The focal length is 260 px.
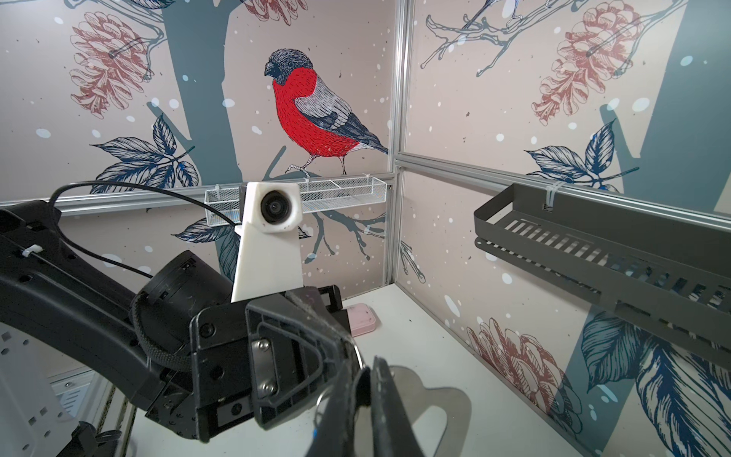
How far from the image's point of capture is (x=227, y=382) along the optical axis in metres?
0.15

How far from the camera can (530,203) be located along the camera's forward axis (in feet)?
1.53

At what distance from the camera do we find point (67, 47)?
0.44m

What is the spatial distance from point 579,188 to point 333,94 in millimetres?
576

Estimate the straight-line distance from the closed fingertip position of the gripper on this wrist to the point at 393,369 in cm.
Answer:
56.6

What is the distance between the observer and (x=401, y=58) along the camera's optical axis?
72.3 centimetres

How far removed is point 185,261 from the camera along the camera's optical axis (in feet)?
0.71

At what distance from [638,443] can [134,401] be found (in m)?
0.71

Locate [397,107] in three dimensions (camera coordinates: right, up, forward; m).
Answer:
(0.102, 0.331, 0.769)

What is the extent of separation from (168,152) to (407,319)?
2.343 feet

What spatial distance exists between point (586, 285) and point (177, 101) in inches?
30.31

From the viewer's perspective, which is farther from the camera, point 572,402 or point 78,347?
point 572,402

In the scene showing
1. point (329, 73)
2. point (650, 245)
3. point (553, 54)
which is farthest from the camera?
point (329, 73)

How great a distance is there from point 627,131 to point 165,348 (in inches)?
24.61

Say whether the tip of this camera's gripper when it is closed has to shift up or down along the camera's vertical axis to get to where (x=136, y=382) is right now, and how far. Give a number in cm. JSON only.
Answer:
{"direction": "down", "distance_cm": 7.4}

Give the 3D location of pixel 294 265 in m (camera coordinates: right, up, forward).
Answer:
(-0.053, -0.028, 0.197)

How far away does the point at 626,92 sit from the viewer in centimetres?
38.0

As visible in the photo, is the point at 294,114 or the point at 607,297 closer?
the point at 607,297

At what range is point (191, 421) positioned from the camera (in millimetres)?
221

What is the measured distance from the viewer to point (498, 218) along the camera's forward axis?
512mm

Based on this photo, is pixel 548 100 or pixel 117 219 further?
pixel 117 219

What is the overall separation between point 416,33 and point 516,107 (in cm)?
35.7

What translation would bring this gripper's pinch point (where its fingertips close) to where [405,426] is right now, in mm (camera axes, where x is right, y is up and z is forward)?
(10, 3, -30)

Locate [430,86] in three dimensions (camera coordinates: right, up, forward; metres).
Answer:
(0.179, 0.345, 0.683)

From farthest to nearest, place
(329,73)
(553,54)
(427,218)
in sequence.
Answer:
(427,218) > (329,73) > (553,54)

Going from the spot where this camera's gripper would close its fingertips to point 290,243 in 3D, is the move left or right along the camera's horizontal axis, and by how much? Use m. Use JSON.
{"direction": "left", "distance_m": 0.055}

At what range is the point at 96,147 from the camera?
0.50 metres
